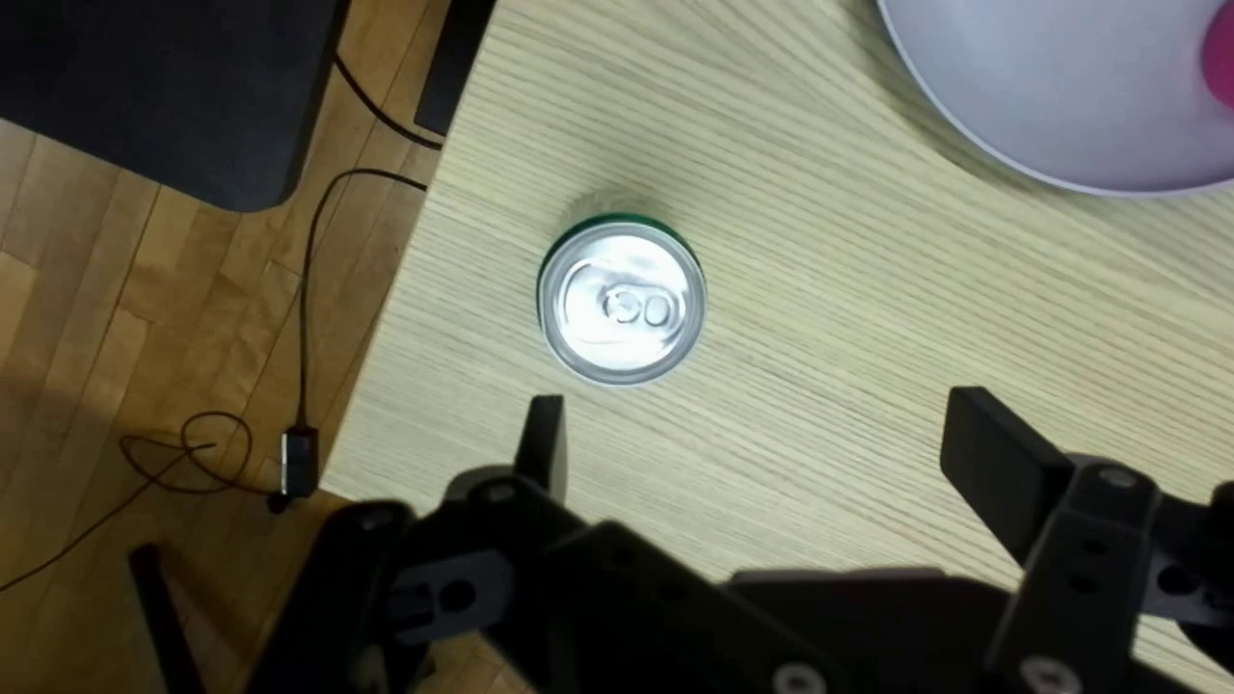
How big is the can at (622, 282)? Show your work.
True size ≈ 5.6 cm
Edge pixels: (622, 212), (622, 385)
Size in the image = 385 - 212 = 173 px
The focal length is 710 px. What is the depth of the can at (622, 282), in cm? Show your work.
Depth = focal length × true size / size in the image = 710 × 5.6 / 173 = 23.0 cm
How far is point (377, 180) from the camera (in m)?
1.048
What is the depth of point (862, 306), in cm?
33.3
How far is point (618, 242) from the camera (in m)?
0.219
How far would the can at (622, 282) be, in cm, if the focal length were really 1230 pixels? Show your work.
Depth = focal length × true size / size in the image = 1230 × 5.6 / 173 = 39.8 cm
